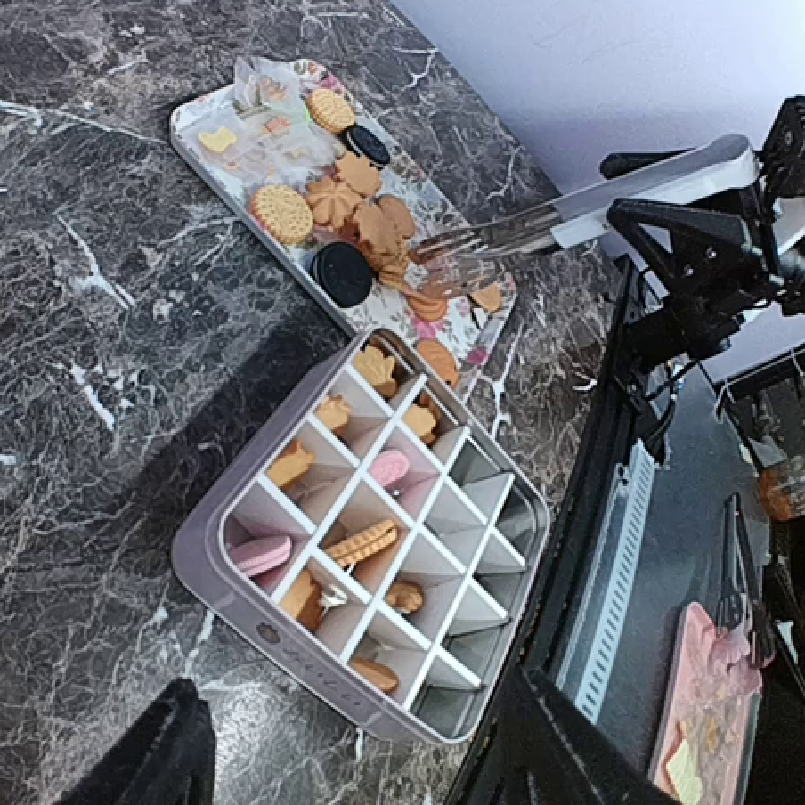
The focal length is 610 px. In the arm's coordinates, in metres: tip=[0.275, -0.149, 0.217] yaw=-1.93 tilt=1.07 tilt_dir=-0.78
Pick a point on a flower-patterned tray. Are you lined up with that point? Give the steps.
Flower-patterned tray: at (469, 332)
Spot straight below the gripper: (84, 681)
Gap right in the picture ≈ 0.266 m
Gap up in the picture ≈ 0.281 m
Picture right, in the arm's axes = (cos(yaw), sin(yaw)) = (cos(-1.93), sin(-1.93)) = (-0.352, -0.936)
Picture up, in the arm's axes = (-sin(yaw), cos(yaw)) = (0.936, -0.352)
Move = gap right * picture right + gap up * picture up = 0.266 * (-0.352, -0.936) + 0.281 * (0.936, -0.352) = (0.169, -0.348) m
Target = tip + move = (0.275, -0.149) + (0.169, -0.348) = (0.444, -0.497) m
Distance to move = sqrt(0.169^2 + (-0.348)^2) = 0.387 m
Lined up (within 0.02 m)? 0.387 >= 0.02, so no
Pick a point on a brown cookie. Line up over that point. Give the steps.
Brown cookie: at (357, 173)
Spot straight below the gripper: (84, 681)
Gap right in the picture ≈ 0.139 m
Gap up in the picture ≈ 0.375 m
Picture right, in the arm's axes = (cos(yaw), sin(yaw)) = (cos(-1.93), sin(-1.93)) = (-0.352, -0.936)
Picture up, in the arm's axes = (-sin(yaw), cos(yaw)) = (0.936, -0.352)
Move = gap right * picture right + gap up * picture up = 0.139 * (-0.352, -0.936) + 0.375 * (0.936, -0.352) = (0.302, -0.262) m
Target = tip + move = (0.275, -0.149) + (0.302, -0.262) = (0.577, -0.411) m
Distance to move = sqrt(0.302^2 + (-0.262)^2) = 0.400 m
Lined up before moving (within 0.02 m)? 0.400 >= 0.02, so no
